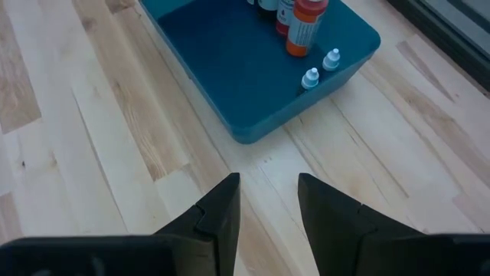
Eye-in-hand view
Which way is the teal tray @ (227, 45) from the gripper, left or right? left
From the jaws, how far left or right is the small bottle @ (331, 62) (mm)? right: 85
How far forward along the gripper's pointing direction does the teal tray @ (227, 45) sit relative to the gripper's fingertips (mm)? 266
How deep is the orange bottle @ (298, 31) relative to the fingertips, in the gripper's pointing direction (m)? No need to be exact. 0.22
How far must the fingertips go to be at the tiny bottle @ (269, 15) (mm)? 304
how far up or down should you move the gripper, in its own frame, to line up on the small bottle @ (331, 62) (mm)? up: 39
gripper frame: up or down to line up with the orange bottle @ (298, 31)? up
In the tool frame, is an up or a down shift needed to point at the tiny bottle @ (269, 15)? up
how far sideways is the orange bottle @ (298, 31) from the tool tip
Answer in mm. right: 52
